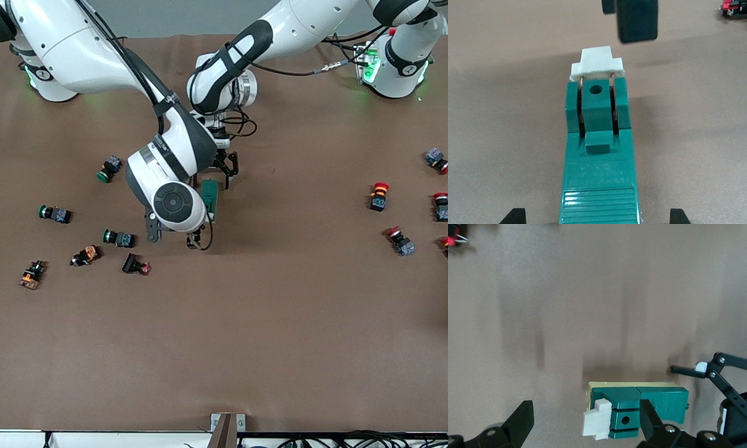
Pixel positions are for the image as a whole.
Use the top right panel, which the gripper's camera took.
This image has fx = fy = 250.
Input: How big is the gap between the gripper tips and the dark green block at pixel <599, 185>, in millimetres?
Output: The fingertips are 44 millimetres from the dark green block at pixel <599, 185>.
